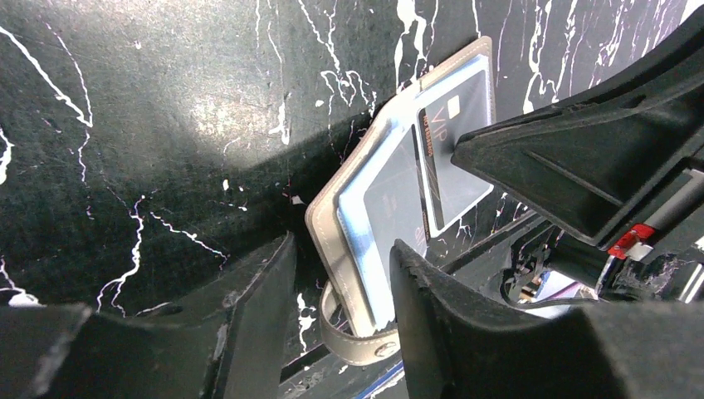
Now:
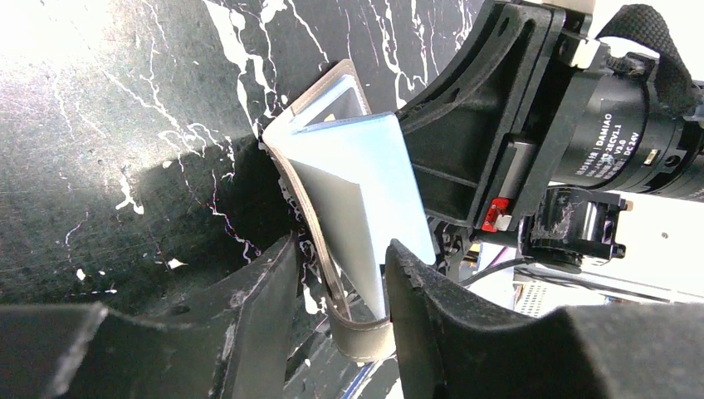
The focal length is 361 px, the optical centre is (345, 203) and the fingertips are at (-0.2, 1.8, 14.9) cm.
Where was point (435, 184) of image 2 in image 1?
[566, 190]
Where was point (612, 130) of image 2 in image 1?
out of view
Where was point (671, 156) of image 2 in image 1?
out of view
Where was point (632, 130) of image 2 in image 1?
out of view
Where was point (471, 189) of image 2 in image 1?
[613, 206]
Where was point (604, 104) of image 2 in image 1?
out of view
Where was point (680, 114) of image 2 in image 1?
out of view
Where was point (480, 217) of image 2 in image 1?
[612, 239]
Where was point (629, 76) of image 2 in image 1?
out of view
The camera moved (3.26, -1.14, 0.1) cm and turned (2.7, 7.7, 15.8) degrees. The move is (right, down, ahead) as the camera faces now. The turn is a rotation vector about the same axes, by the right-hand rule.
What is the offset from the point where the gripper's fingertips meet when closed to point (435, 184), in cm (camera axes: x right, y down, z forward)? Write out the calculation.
Same point in image 1: (566, 190)
Lens distortion: small
Without the rotation = (566, 190) rotated by (-2.7, -7.7, -15.8) degrees = (495, 158)
Disparity in x = 495 - 435 = 60 px
Pixels from centre = 495 - 345 = 150 px
Depth = (focal length × move right - pixels from centre × move ahead) / disparity = (361 × 3.26 - 150 × 0.1) / 60 = (1176.86 - 15) / 60 = 1161.86 / 60 = 19.4 cm
Right of the camera = (x - centre x) × depth / focal length = (435 - 345) × 19.4 / 361 = 4.8 cm
Down from the camera = (y - centre y) × depth / focal length = (184 - 203) × 19.4 / 361 = -1.0 cm
Offset = (right, down, depth) - fingertips = (4.8, -1.0, 19.4) - (-0.2, 1.8, 14.9) = (5.0, -2.8, 4.5) cm
Between the fingers? no
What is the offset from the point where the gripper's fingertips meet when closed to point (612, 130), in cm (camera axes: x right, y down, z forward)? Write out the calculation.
Same point in image 1: out of view, so can't triangulate
Depth ≈ 15.2 cm
Right of the camera ≈ 11.4 cm
Down from the camera ≈ -3.1 cm
Offset = (right, down, depth) - fingertips = (11.4, -3.1, 15.2) - (-0.2, 1.8, 14.9) = (11.6, -4.9, 0.3) cm
Between the fingers? no
